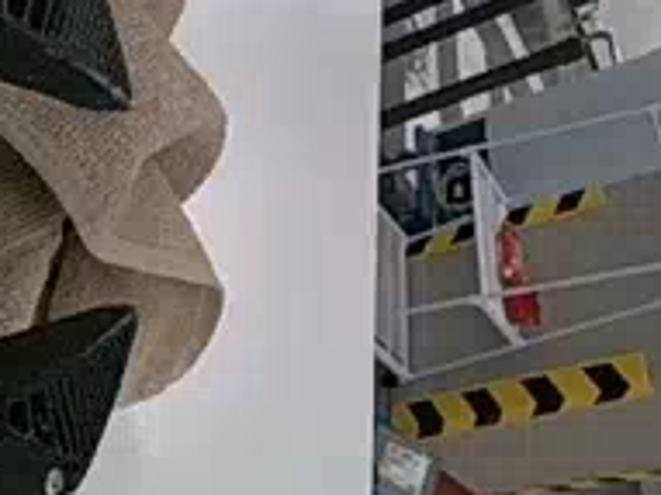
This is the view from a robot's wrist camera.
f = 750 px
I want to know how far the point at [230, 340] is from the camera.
about 0.43m
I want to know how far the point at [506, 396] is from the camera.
about 2.21m
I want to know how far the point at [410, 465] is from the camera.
about 2.13m
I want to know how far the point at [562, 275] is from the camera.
about 2.30m
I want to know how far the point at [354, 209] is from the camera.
about 0.62m
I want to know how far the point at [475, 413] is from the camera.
about 2.26m
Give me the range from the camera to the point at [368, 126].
about 0.69m
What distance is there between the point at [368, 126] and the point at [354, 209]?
about 0.11m
